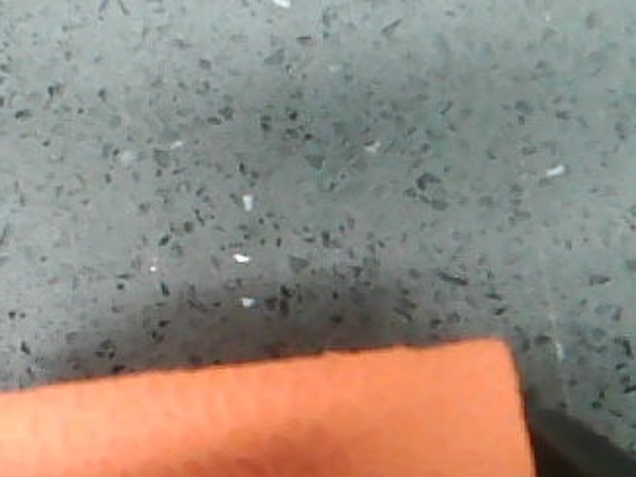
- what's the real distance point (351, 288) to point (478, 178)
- approx. 3.1 cm
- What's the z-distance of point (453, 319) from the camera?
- approx. 17.0 cm
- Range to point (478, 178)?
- approx. 17.8 cm
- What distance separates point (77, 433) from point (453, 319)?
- approx. 8.7 cm
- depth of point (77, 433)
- approx. 9.8 cm
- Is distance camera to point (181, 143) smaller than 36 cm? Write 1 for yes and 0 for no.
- 1
